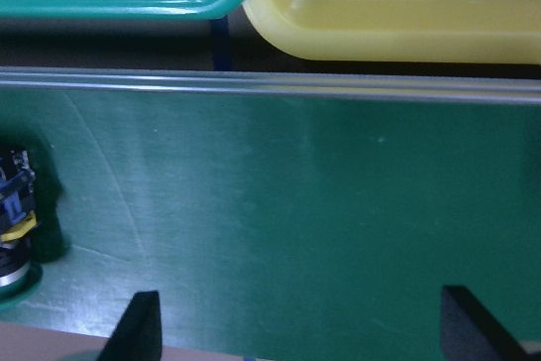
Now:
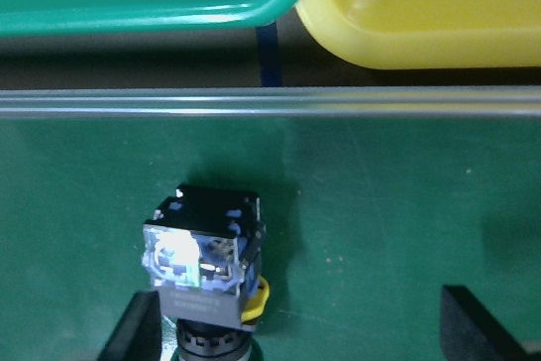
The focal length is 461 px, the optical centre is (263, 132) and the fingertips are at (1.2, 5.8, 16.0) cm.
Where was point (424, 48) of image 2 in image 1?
[345, 43]
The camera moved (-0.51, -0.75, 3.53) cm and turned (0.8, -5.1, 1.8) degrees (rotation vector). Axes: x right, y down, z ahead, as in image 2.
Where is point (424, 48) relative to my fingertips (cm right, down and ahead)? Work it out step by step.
Same point in image 1: (345, 43)
Lens distortion: small
Without the rotation = (345, 43) rotated by (-0.8, 5.1, -1.8) degrees = (385, 45)
Shift in x = 385 - 424 = -39 px
Pixels from centre = 385 - 263 = 122 px
Depth = (focal length * move right - pixels from centre * move ahead) / shift = (461 * (-0.51) - 122 * 3.53) / (-39) = (-235.11 - 430.66) / (-39) = -665.77 / (-39) = 17.1 cm
Right of the camera = (x - centre x) * depth / focal length = (424 - 263) * 17.1 / 461 = 6.0 cm
Down from the camera = (y - centre y) * depth / focal length = (48 - 132) * 17.1 / 461 = -3.1 cm
Offset = (right, down, depth) - fingertips = (6.0, -3.1, 17.1) - (1.2, 5.8, 16.0) = (4.8, -8.9, 1.1) cm
Is that point where the fingertips would close? no
